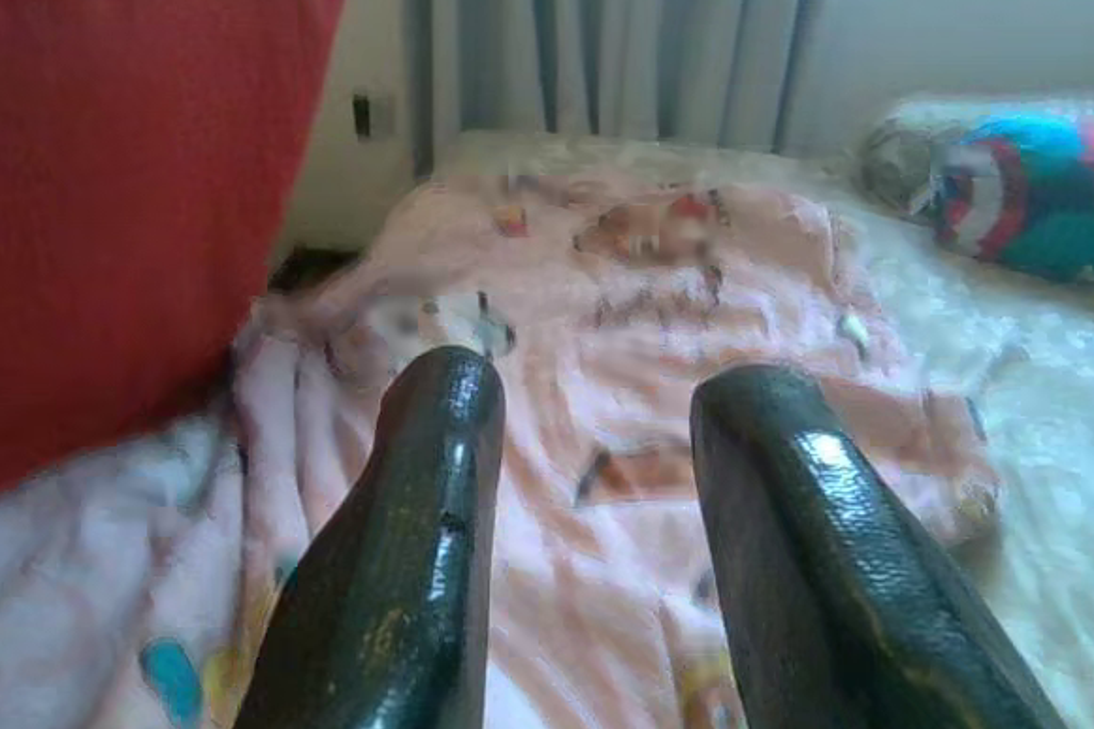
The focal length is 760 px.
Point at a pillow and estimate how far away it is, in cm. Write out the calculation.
Location: (1038, 191)
Edge pixels: (1032, 273), (1051, 117)
Size in the image = √((1051 − 1032)² + (273 − 117)²) = 157 px
Real size ≈ 19.1 cm
Depth = focal length × real size ÷ size in the image = 760 × 19.1 ÷ 157 = 92.5 cm
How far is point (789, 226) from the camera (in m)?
0.913
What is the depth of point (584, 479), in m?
0.562
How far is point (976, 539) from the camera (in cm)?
57.0
